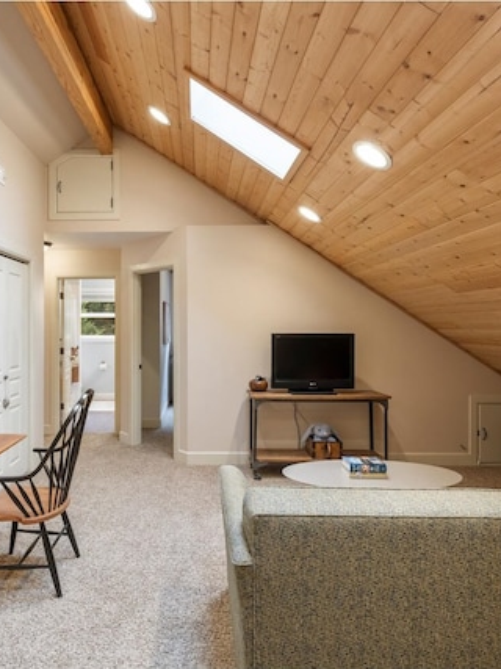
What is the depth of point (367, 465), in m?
2.861
